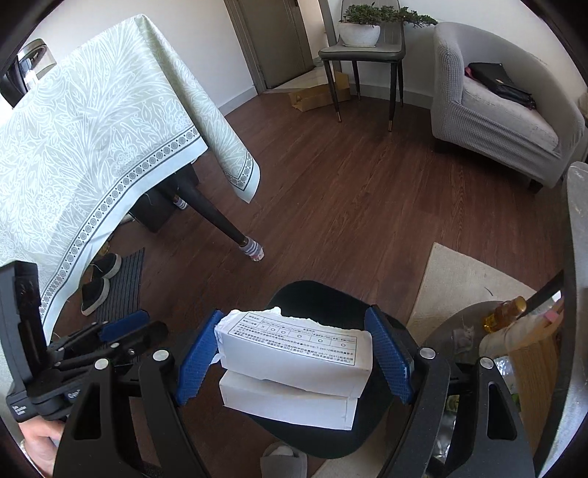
Give an estimate of the distance between the surface at 339,387 and the surface at 249,316. Answer in a sentence.
The surface at 249,316 lies at a distance from the surface at 339,387 of about 57 mm.
Give an estimate of the distance between the surface at 107,266 and the surface at 332,291. Answer in a sentence.
The surface at 332,291 lies at a distance from the surface at 107,266 of about 1122 mm.
Give an estimate of the distance between the surface at 231,278 and the surface at 276,157. Answer in a sentence.
The surface at 276,157 lies at a distance from the surface at 231,278 of about 630 mm.
